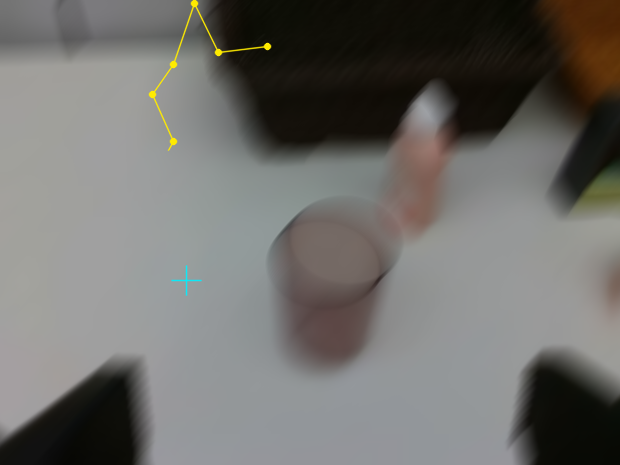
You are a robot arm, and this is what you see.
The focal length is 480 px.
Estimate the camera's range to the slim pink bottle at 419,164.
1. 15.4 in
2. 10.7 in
1.
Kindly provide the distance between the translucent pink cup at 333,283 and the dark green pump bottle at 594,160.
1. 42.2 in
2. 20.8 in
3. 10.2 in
3.
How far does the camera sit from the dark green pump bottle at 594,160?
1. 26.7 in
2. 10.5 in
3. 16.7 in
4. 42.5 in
3.
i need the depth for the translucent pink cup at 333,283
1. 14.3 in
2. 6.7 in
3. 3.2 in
1.
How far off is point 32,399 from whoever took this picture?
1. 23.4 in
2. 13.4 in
2.
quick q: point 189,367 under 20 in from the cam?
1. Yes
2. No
1.
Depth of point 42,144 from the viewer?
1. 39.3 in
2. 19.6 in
2.
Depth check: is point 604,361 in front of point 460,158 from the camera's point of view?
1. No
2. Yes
2.
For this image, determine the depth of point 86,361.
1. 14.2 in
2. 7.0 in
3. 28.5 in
1.
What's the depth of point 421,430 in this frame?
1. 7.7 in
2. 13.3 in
2.
